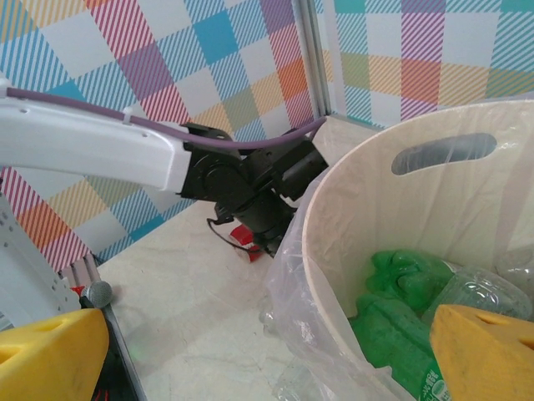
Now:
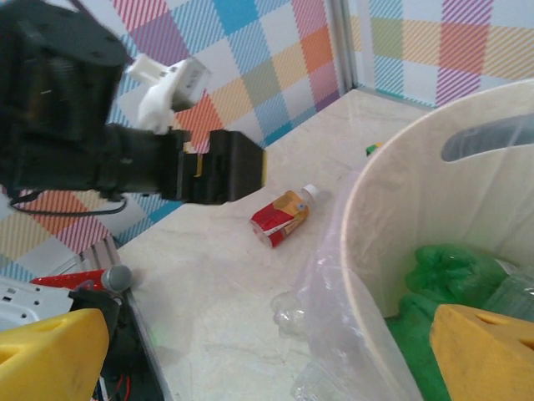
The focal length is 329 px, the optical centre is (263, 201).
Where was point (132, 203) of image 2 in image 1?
[113, 221]
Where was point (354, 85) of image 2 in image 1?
[327, 112]
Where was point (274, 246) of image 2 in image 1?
[251, 260]
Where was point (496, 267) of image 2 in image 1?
[443, 268]
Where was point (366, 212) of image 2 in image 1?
[327, 216]
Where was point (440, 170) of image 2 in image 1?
[391, 182]
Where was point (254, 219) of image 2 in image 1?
[232, 234]
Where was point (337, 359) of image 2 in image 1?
[297, 329]
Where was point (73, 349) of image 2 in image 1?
on the gripper
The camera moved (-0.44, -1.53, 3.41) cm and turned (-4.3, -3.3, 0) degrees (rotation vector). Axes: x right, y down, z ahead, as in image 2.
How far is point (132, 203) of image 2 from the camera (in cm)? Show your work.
In image 1: (113, 221)
Lens distortion: small
Corrected for the turn = (113, 221) rotated by (4.3, 3.3, 0) degrees = (136, 196)
Parallax in y = 196 - 203 = -7 px, too small to triangulate
Depth ≈ 74.2 cm
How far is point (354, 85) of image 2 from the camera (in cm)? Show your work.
In image 1: (327, 112)
Lens distortion: small
Corrected for the turn = (327, 112) rotated by (4.3, 3.3, 0) degrees = (349, 84)
Parallax in x = 349 - 354 = -5 px, too small to triangulate
Depth ≈ 89.7 cm
